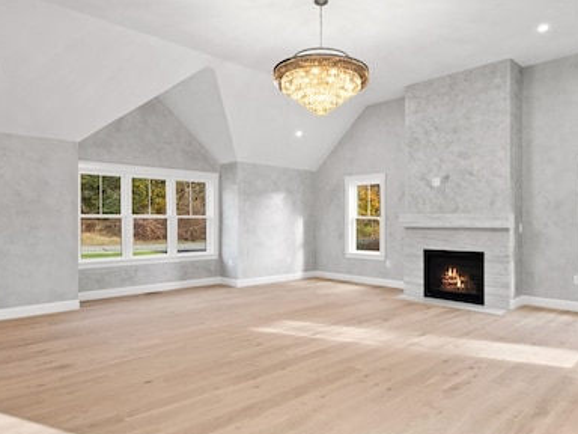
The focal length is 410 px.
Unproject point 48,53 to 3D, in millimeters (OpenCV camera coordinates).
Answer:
(-2715, -1852, 4872)

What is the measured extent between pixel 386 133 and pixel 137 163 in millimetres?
4525

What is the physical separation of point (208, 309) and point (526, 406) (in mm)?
4245

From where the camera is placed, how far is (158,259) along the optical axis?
24.5 ft

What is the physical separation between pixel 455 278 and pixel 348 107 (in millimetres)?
3734

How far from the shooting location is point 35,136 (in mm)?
5823

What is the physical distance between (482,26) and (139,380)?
4995 millimetres

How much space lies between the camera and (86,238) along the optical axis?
6830 millimetres

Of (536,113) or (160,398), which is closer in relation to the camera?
(160,398)

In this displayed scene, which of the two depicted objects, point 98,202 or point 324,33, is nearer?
point 324,33

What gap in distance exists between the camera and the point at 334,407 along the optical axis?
2.76m

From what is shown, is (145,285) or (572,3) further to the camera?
(145,285)

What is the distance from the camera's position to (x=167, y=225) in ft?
25.3

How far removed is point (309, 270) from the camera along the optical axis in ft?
29.9

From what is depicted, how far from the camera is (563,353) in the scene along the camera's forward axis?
149 inches

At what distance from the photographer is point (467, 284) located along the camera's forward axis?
19.7ft

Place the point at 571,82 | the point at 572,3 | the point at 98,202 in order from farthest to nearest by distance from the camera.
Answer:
the point at 98,202 > the point at 571,82 > the point at 572,3

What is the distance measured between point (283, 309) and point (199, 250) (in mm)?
2903

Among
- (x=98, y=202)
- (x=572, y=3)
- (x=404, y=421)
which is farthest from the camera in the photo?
(x=98, y=202)

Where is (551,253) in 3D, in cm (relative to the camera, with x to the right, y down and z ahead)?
(368, 52, 563)

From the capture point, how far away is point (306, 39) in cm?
513

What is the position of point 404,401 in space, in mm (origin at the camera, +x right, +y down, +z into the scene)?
(804, 1282, 2824)

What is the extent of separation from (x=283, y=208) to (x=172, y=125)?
8.77 ft
